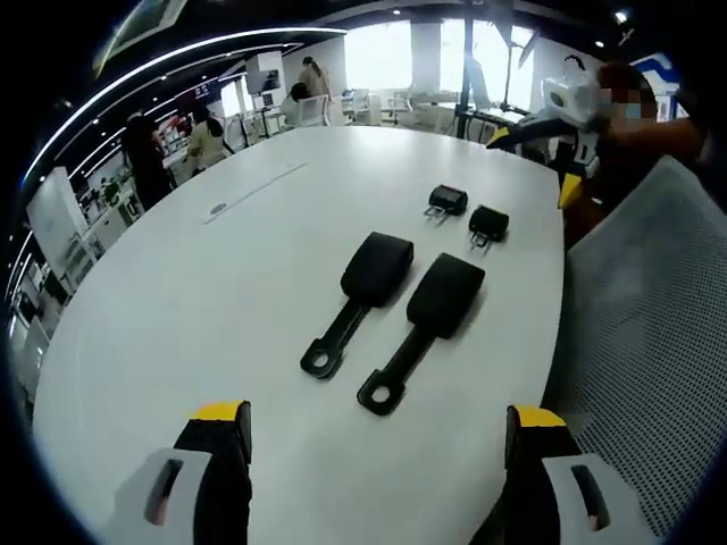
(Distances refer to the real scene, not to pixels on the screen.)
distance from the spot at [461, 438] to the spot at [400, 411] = 5 centimeters
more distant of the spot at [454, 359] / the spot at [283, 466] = The spot at [454, 359]
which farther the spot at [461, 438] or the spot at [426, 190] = The spot at [426, 190]
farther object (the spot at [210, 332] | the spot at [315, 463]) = The spot at [210, 332]
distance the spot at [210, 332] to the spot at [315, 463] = 16 centimeters
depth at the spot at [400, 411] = 15 centimeters
